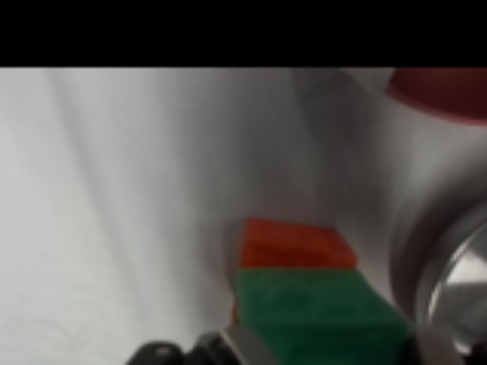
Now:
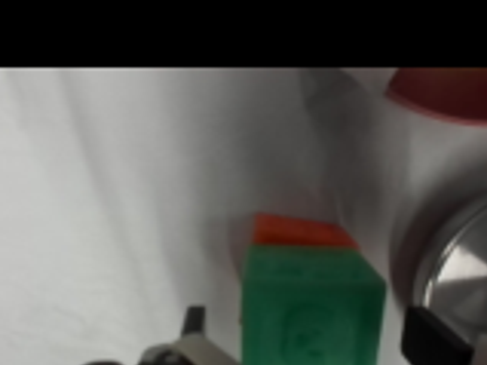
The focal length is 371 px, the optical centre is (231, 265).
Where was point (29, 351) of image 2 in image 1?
[11, 363]
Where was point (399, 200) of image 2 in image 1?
[401, 204]
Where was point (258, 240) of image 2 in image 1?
[250, 249]
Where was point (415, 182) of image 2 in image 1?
[417, 184]
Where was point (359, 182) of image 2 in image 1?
[358, 185]
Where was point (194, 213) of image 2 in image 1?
[182, 218]
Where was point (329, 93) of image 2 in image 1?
[325, 89]
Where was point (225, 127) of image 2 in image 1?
[214, 126]
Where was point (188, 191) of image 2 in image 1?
[176, 195]
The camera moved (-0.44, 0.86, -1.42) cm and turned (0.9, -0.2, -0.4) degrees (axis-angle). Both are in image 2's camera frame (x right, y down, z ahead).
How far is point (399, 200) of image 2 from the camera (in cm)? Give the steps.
Same point in image 1: (401, 204)
Lens distortion: small
Corrected for the turn = (401, 204) rotated by (-0.9, 0.2, 0.4) degrees = (403, 211)
Disparity in y = 211 − 200 = 11 px
Pixels from centre = 211 − 265 = -54 px
Depth = (focal length × move down − pixels from centre × move ahead) ÷ disparity = (371 × 0.86 − (-54) × (-1.42)) ÷ 11 = (319.06 − 76.68) ÷ 11 = 242.38 ÷ 11 = 22.0 cm
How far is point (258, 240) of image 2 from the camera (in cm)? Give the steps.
Same point in image 1: (250, 249)
Lens distortion: small
Corrected for the turn = (250, 249) rotated by (-0.9, 0.2, 0.4) degrees = (251, 255)
Disparity in y = 255 − 240 = 15 px
Pixels from centre = 255 − 265 = -10 px
Depth = (focal length × move down − pixels from centre × move ahead) ÷ disparity = (371 × 0.86 − (-10) × (-1.42)) ÷ 15 = (319.06 − 14.2) ÷ 15 = 304.86 ÷ 15 = 20.3 cm
